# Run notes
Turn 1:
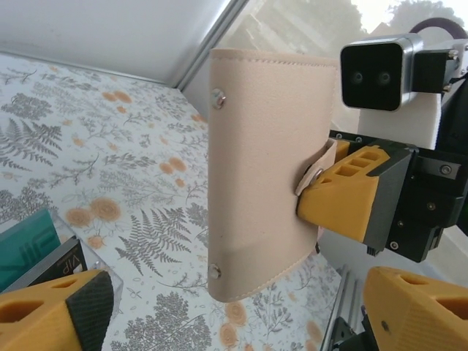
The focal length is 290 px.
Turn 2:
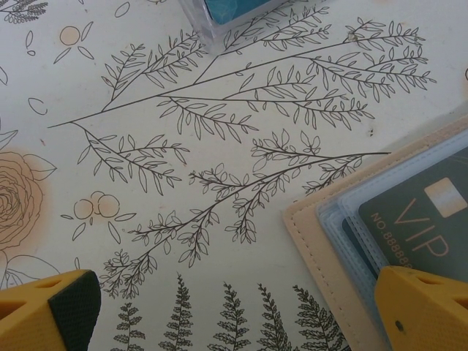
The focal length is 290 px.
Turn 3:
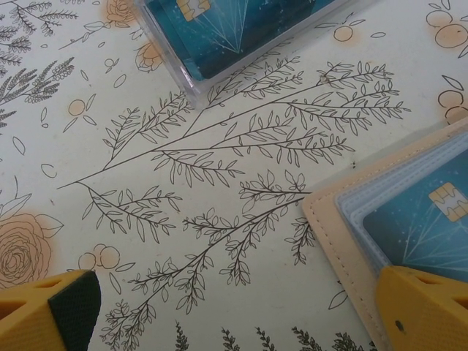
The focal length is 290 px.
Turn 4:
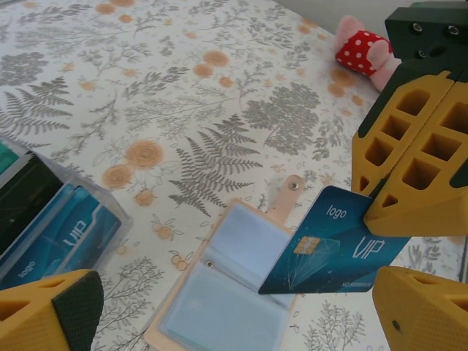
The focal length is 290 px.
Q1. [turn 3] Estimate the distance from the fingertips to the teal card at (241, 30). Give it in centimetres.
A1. 9.8

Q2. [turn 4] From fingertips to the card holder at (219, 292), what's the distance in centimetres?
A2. 18.0

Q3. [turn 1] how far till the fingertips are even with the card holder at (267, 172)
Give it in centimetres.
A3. 3.7

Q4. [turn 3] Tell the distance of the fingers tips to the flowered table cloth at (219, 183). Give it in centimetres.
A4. 4.2

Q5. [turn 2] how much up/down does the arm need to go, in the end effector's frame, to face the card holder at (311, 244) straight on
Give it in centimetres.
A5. 0.3 up

